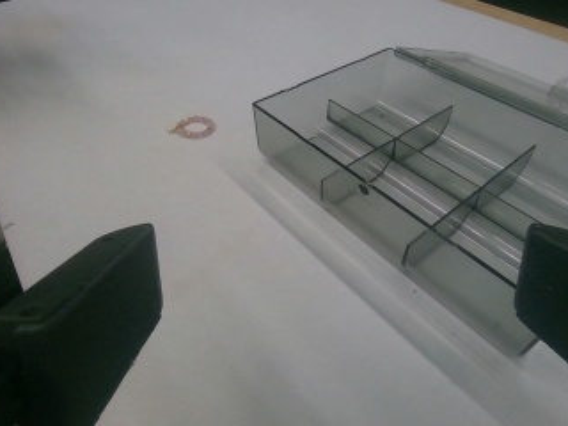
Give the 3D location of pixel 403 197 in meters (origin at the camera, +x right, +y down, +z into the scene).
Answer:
(0.071, -0.009, 0.228)

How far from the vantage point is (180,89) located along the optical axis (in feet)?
1.083

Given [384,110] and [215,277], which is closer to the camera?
[215,277]

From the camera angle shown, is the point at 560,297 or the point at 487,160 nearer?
the point at 560,297

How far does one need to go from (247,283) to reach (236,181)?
0.077m

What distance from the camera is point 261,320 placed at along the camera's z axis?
0.592ft

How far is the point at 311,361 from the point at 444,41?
363 millimetres

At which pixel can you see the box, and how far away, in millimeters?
(444,178), 232 millimeters

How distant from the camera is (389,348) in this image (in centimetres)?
16.9

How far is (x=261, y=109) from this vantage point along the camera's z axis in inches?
8.74

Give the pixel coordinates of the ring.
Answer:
(190, 128)

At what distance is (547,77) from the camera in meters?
0.336

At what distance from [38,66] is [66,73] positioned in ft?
0.118

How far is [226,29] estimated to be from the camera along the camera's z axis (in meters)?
0.420

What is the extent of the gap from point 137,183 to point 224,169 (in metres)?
0.055

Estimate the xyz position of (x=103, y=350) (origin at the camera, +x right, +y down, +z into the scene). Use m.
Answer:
(-0.032, 0.025, 0.070)

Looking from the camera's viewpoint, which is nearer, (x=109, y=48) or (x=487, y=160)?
(x=487, y=160)

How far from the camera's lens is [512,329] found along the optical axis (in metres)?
0.151

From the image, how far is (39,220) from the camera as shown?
8.91 inches
